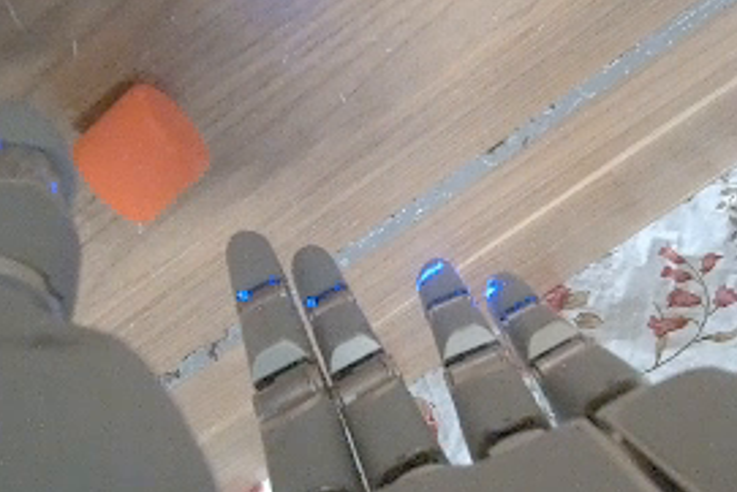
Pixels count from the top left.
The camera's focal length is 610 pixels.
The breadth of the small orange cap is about 1.2 in.
